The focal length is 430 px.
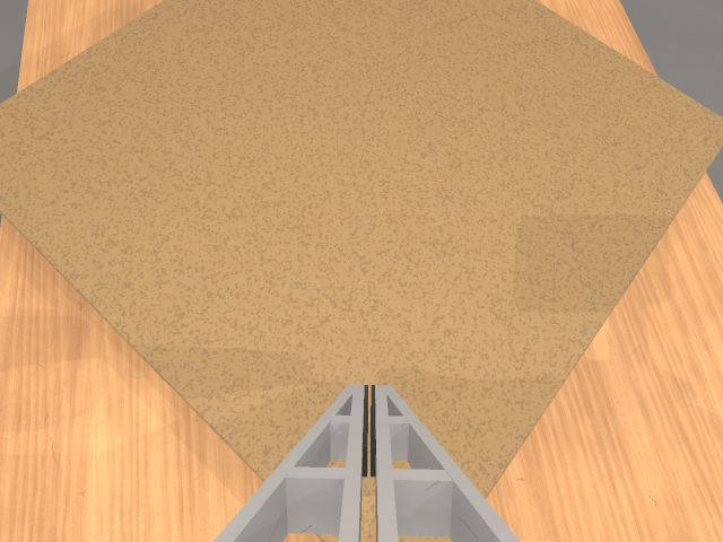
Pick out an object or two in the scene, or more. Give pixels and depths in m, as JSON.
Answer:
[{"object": "box", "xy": [354, 208], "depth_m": 0.179}]

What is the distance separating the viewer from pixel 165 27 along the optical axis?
0.206 meters

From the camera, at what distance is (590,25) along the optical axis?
272 mm

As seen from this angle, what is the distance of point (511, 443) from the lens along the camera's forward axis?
15.1 cm

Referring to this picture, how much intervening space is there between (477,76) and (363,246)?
0.107 m

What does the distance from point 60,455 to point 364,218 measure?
154 mm

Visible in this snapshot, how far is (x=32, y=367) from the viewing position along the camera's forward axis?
0.594 feet

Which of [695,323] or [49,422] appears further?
[695,323]

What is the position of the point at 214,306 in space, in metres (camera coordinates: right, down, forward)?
(-0.055, 0.013, 0.161)

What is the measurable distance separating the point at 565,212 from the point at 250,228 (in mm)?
133

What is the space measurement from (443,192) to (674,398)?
0.140 m

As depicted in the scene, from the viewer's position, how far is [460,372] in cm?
15.8

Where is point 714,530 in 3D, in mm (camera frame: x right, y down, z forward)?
(145, 106, 176)

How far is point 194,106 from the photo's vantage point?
0.629 ft

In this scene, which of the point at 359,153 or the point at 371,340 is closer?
the point at 371,340

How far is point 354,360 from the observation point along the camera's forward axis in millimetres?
157

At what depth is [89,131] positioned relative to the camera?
0.184 meters

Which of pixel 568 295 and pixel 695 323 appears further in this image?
pixel 695 323
